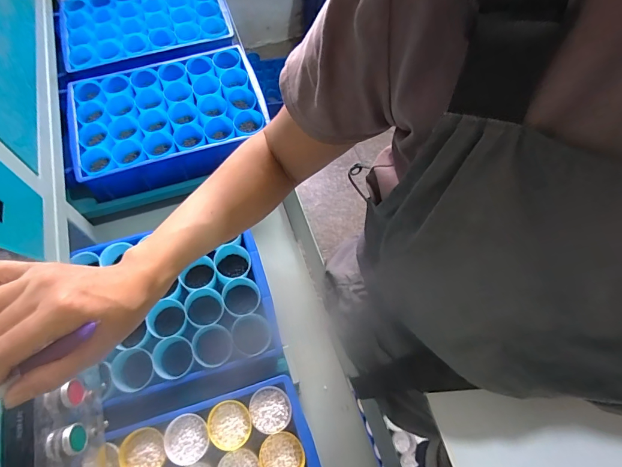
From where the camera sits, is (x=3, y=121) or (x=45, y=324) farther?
(x=3, y=121)

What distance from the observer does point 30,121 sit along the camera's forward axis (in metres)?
0.546

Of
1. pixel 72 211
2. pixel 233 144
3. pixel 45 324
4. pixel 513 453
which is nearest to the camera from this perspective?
pixel 45 324

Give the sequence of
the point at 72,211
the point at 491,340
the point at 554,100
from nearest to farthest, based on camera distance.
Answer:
the point at 554,100
the point at 491,340
the point at 72,211

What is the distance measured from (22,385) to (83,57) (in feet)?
2.711

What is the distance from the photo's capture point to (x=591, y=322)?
225 mm

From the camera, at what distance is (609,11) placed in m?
0.155

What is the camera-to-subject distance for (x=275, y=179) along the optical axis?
37.8 centimetres

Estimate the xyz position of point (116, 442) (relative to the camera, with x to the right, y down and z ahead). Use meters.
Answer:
(-0.284, 0.303, 0.495)

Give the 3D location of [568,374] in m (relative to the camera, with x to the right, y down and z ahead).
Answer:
(0.162, 0.090, 0.251)

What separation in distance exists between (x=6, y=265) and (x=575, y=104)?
348 mm

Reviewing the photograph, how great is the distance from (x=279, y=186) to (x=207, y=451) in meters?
0.407

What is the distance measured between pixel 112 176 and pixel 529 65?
0.710 meters

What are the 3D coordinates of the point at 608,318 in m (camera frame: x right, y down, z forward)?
(0.160, 0.046, 0.217)

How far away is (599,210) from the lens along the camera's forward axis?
18.7cm

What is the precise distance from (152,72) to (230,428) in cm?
73.8

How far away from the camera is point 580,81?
0.167 m

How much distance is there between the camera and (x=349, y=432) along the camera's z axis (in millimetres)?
676

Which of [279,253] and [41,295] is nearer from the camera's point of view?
[41,295]

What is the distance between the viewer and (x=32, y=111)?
1.823 feet

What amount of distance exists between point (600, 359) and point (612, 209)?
0.101 m

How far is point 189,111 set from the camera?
741 mm
